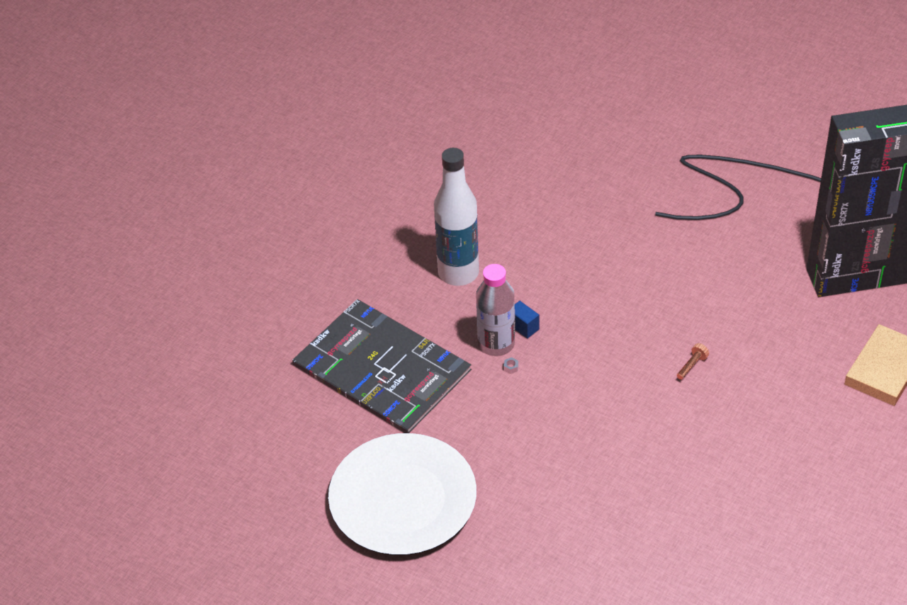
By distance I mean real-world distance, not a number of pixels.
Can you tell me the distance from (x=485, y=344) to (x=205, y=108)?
687mm

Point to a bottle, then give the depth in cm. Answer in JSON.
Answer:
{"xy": [455, 223], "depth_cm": 249.2}

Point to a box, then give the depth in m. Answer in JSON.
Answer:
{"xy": [881, 366], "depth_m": 2.433}

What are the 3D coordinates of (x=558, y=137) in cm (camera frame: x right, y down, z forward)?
(16.3, -25.7, 278.9)

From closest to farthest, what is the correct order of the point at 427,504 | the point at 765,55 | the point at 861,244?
the point at 427,504 < the point at 861,244 < the point at 765,55

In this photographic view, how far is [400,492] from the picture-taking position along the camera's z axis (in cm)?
234.3

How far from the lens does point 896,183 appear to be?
2398mm

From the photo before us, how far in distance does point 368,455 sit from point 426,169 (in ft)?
1.836

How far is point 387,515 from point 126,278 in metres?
0.586

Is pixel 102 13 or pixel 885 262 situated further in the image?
pixel 102 13

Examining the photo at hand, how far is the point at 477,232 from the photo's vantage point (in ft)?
8.333

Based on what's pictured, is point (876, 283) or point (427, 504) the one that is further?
point (876, 283)

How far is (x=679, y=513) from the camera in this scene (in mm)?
2310

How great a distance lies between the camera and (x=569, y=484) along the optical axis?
7.697ft

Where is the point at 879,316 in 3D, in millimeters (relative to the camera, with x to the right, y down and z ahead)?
(599, 19, 2520)

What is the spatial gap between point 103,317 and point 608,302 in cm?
72.4

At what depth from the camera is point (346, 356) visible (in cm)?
249.2

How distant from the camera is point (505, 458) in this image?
2.378 meters

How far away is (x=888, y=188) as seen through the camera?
2403 mm
